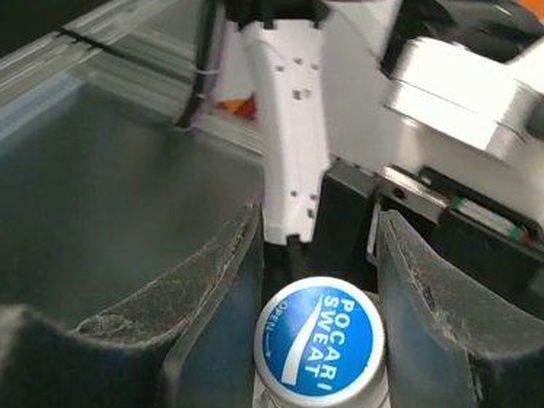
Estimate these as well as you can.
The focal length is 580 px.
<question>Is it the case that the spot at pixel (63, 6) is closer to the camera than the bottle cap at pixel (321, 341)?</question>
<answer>No.</answer>
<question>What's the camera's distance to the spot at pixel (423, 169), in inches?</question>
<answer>Maybe 8.3in.</answer>
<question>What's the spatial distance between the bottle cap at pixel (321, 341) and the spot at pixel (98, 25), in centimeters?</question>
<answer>Roughly 98.8cm in a straight line.</answer>
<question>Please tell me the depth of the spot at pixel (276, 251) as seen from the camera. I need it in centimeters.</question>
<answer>The depth is 50.2cm.</answer>
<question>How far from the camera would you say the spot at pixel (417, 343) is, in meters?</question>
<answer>Roughly 0.086m from the viewpoint.</answer>
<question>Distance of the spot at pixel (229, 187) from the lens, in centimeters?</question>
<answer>Roughly 76.9cm.</answer>
